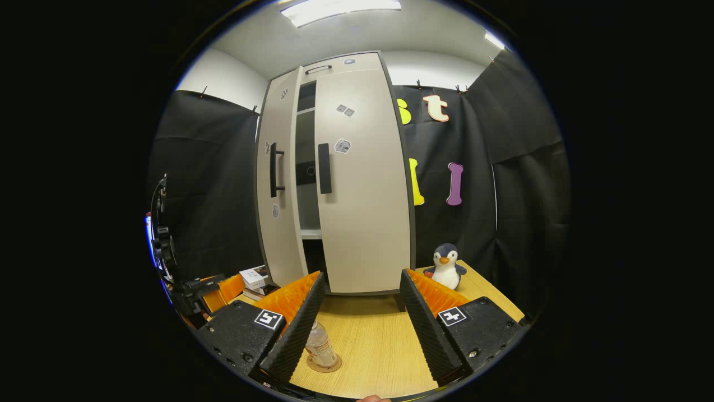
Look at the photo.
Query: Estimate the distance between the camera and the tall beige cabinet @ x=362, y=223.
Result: 42.2 cm
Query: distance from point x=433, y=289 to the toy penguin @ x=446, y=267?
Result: 46.3 cm
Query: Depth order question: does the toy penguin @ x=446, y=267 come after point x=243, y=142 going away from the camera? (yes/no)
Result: No
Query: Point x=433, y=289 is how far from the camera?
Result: 9.9 cm
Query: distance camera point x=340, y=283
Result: 43.7 cm
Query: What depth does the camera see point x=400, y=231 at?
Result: 40.5 cm
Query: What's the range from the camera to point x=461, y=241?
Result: 87.8 cm
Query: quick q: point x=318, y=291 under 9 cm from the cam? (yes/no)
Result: No
